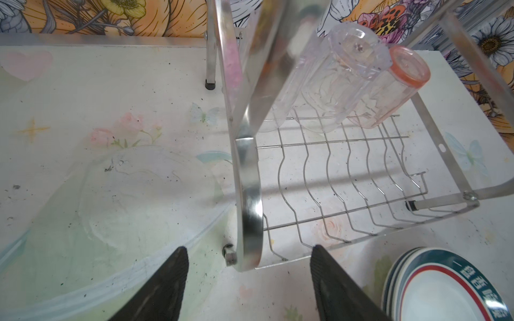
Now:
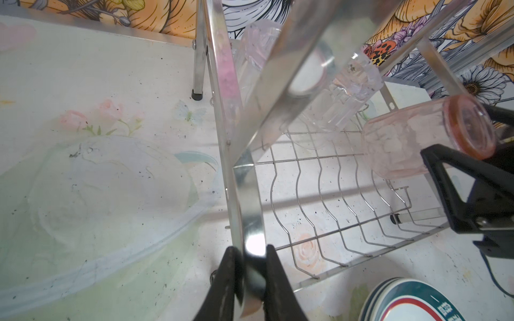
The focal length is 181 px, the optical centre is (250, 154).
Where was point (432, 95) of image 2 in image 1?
[447, 57]
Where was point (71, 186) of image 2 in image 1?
[111, 197]
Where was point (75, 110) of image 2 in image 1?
[101, 127]
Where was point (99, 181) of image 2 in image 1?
[134, 190]
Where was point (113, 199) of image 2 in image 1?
[148, 204]
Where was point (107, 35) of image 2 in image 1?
[116, 49]
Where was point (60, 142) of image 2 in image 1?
[94, 159]
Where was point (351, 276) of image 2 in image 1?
[373, 250]
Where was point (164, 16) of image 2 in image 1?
[165, 19]
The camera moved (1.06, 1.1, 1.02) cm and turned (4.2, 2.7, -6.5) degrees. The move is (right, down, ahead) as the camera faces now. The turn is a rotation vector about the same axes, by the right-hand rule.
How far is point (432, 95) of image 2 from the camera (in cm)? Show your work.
Match in image 1: (447, 57)
Lens distortion: small, but non-square pixels can throw off triangulation
Depth ≈ 60.3 cm
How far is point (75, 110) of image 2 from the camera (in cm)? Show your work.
Match in image 1: (101, 127)
Lens distortion: small
Corrected for the turn = (101, 127) rotated by (-4.2, -2.7, 6.5) degrees = (91, 122)
Shift in x = 91 - 75 = 16 px
Pixels from centre = 91 - 250 = -159 px
Depth = (focal length · move right - pixels from centre · move ahead) / shift = (181 · 1.06 - (-159) · 1.02) / 16 = (191.86 - (-162.18)) / 16 = 354.04 / 16 = 22.1 cm
